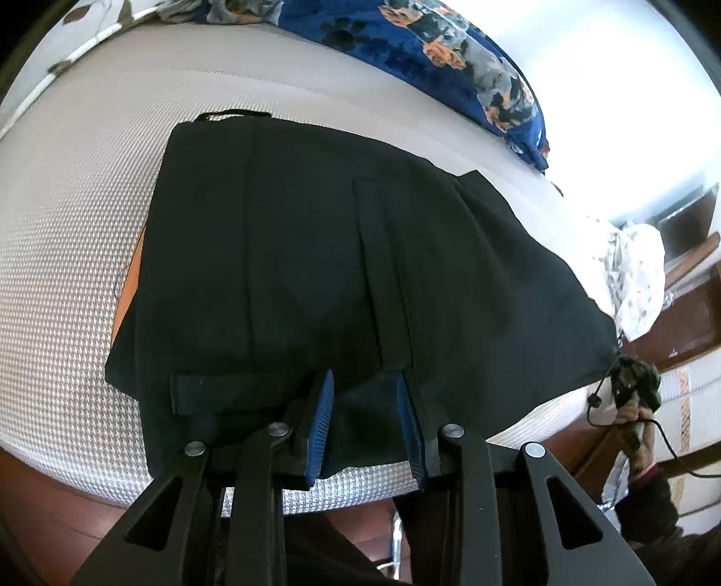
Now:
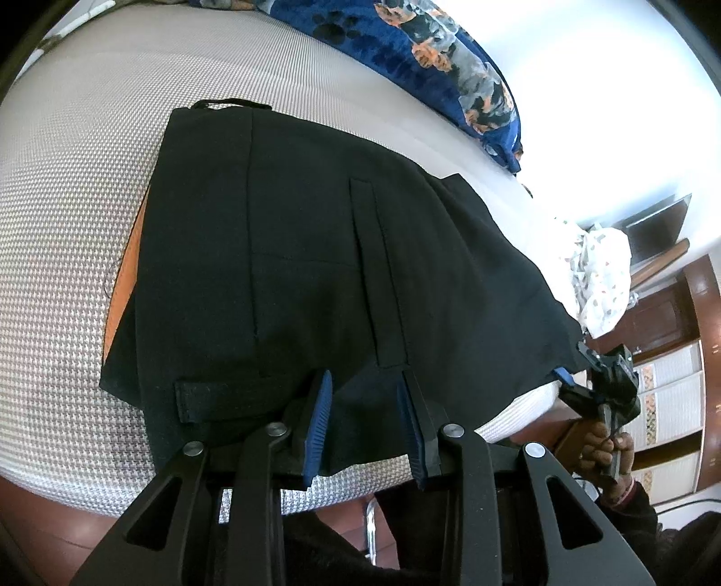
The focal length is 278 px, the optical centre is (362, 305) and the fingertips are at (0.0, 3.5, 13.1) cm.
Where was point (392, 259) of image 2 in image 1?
[399, 260]
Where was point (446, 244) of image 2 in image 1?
[460, 243]
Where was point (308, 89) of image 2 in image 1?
[317, 95]
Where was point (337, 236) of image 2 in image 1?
[339, 237]
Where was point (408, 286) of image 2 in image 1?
[414, 287]
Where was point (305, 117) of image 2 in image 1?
[312, 124]
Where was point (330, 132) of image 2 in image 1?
[336, 134]
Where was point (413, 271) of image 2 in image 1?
[420, 271]
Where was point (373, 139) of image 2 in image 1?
[382, 139]
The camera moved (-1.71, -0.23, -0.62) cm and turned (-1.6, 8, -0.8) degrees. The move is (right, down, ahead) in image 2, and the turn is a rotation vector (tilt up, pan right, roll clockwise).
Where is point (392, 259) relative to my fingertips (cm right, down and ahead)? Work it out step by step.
Same point in image 1: (399, 260)
Lens distortion: small
Corrected for the turn = (399, 260) rotated by (1.6, -8, 0.8) degrees = (361, 253)
Parallax in x = 361 - 392 = -31 px
Pixels from centre = 361 - 362 = -1 px
Depth = (focal length × move right - pixels from centre × move ahead) / parallax = (278 × (-1.71) - (-1) × (-0.62)) / (-31) = (-475.38 - 0.62) / (-31) = -476 / (-31) = 15.4 cm
Right of the camera = (x - centre x) × depth / focal length = (392 - 362) × 15.4 / 278 = 1.7 cm
Down from the camera = (y - centre y) × depth / focal length = (259 - 305) × 15.4 / 278 = -2.5 cm
Offset = (right, down, depth) - fingertips = (1.7, -2.5, 15.4) - (0.0, 3.5, 13.1) = (1.7, -6.0, 2.3) cm
Is that point where the fingertips would close? no
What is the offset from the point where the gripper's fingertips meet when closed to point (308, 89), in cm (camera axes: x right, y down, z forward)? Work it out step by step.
Same point in image 1: (317, 95)
Lens distortion: too large to triangulate
Depth by eye ≈ 20.2 cm
Right of the camera ≈ -5.1 cm
Down from the camera ≈ -20.7 cm
Offset = (right, down, depth) - fingertips = (-5.1, -20.7, 20.2) - (0.0, 3.5, 13.1) = (-5.1, -24.2, 7.1) cm
Is that point where the fingertips would close? no
